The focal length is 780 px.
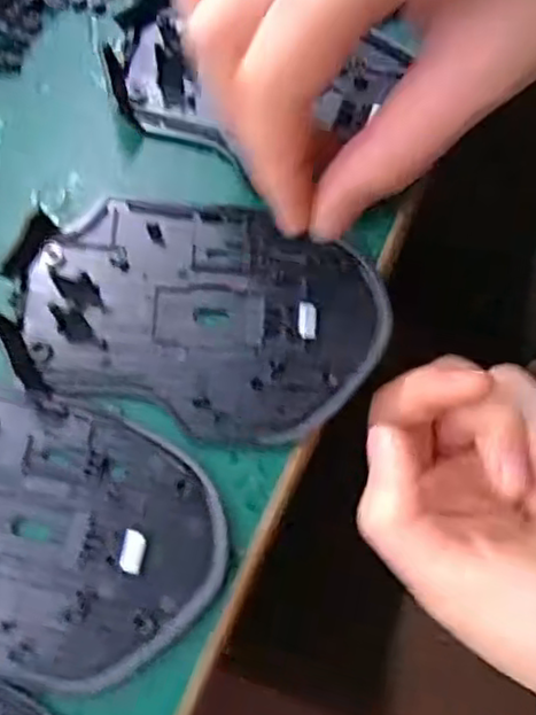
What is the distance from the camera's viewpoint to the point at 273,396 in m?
0.235

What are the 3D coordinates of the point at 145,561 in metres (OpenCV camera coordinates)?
(-0.035, 0.057, 0.220)

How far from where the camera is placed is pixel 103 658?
213mm

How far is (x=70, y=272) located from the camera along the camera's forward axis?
24.1 cm

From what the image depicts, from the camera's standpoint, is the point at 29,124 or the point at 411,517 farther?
the point at 29,124

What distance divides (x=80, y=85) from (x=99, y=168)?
3.3cm

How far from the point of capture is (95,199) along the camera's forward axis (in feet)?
0.826

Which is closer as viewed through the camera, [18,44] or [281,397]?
[281,397]

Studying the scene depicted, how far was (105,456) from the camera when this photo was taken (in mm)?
228

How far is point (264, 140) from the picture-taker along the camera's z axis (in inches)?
7.21

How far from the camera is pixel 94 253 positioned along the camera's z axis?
0.243 meters

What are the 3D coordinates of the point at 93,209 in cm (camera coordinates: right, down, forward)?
(-5.7, -4.9, 25.0)

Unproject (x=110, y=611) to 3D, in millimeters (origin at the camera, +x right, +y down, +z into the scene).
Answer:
(-43, 69, 217)

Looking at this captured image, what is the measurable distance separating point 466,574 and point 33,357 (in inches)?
5.64

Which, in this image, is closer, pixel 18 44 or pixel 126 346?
pixel 126 346

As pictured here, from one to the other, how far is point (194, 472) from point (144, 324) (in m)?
0.048

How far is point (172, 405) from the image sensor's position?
0.233 metres

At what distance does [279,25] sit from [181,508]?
0.133m

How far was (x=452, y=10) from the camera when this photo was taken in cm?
17.0

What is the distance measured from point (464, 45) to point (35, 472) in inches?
6.40

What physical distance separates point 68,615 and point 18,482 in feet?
0.131
